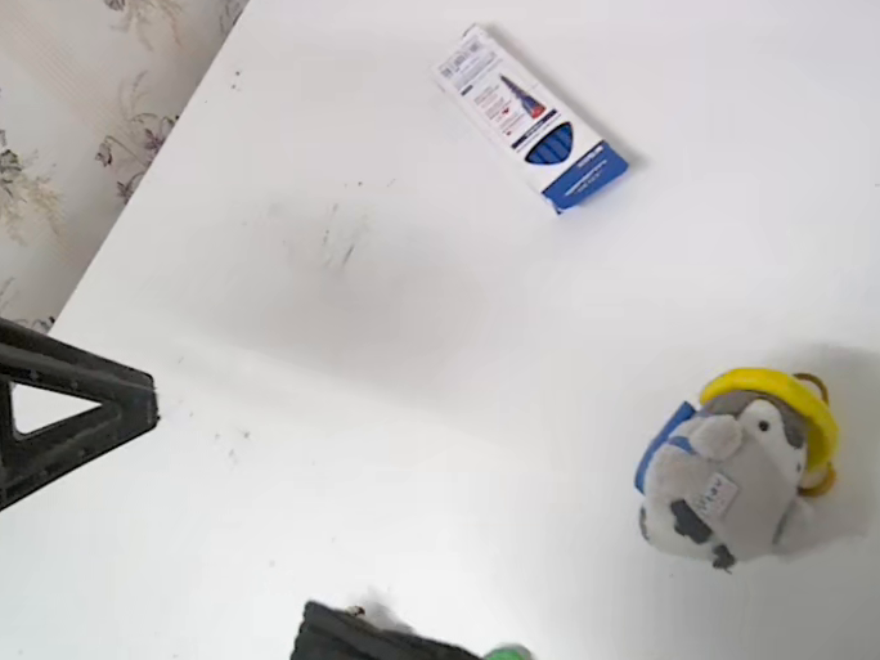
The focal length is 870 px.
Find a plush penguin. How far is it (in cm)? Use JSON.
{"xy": [740, 449], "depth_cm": 34.6}
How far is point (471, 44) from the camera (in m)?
0.620
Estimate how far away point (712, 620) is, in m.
0.383
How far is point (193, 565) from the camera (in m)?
0.562
